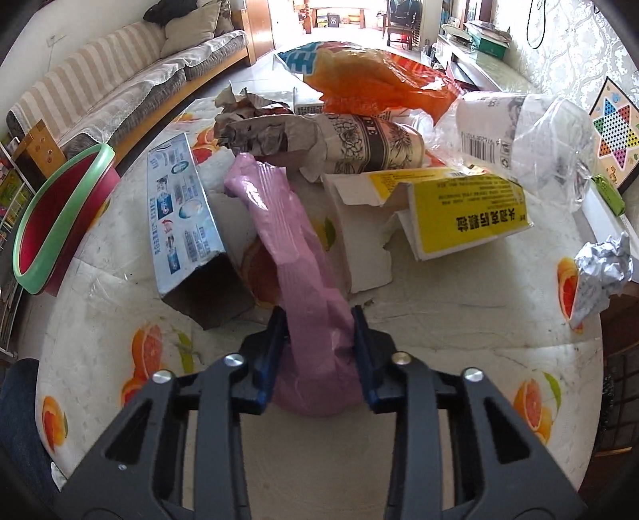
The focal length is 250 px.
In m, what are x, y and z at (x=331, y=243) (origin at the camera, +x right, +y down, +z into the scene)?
(0.009, -0.005, 0.155)

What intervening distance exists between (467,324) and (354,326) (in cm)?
7.7

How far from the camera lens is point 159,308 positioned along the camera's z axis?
135 millimetres

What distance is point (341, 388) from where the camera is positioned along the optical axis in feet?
0.301

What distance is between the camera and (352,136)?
14.9 centimetres

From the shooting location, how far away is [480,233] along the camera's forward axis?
0.116 metres

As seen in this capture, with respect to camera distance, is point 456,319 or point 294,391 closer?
point 294,391

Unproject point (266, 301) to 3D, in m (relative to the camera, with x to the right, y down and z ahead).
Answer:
(-0.029, 0.029, 0.136)

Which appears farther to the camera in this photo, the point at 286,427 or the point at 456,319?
the point at 456,319

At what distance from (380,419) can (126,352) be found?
16.3 cm

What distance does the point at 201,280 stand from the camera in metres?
0.095

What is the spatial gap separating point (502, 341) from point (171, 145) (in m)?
0.269

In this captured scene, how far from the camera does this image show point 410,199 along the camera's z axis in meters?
0.107

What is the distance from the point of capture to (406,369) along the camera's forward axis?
71mm

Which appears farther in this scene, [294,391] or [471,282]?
[471,282]

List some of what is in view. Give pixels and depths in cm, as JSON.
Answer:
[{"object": "fruit-print table", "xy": [320, 460], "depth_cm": 8.9}, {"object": "pink plastic bag", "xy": [292, 248], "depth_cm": 9.4}, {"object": "paper cup", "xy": [372, 148], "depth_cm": 15.3}, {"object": "orange bag", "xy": [380, 84], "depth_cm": 11.7}, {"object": "blue toothpaste box", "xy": [184, 212], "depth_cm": 11.0}, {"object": "yellow carton", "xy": [463, 212], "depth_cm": 11.4}]

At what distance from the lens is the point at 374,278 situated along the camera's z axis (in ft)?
0.453

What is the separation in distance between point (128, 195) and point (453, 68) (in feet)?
4.529
